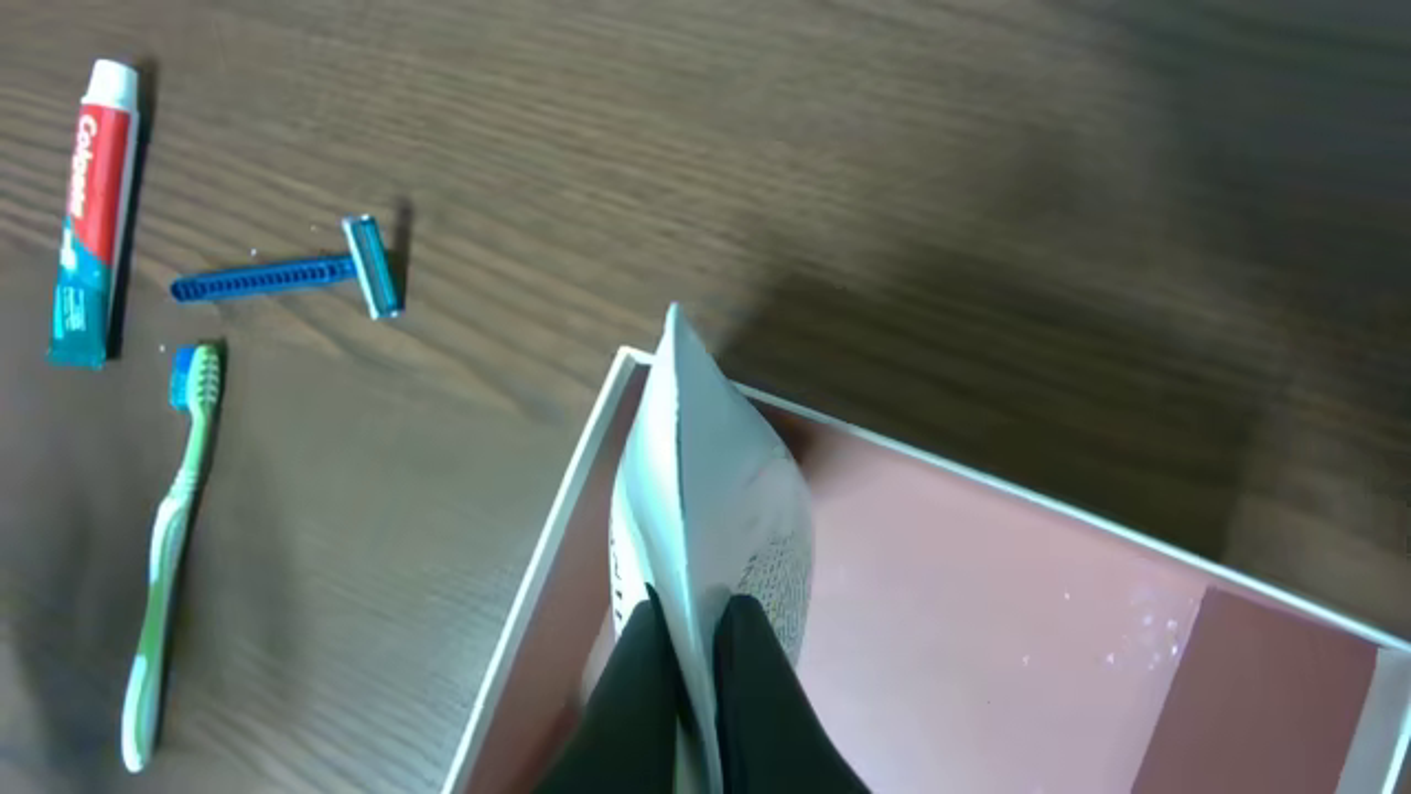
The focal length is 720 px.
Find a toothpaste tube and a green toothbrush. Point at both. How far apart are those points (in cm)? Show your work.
Toothpaste tube: at (104, 144), depth: about 33.0 cm
Green toothbrush: at (199, 360), depth: about 31.7 cm
Difference in the image plane: about 11.5 cm
Depth difference = 33.0 - 31.7 = 1.3 cm
Straight-line distance = sqrt(difference in the image plane^2 + depth difference^2) = sqrt(11.5^2 + 1.3^2) = 11.6 cm
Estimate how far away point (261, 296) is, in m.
0.33
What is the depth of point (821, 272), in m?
0.27
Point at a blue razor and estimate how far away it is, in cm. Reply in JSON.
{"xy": [300, 274], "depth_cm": 31.6}
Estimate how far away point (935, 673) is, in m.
0.25
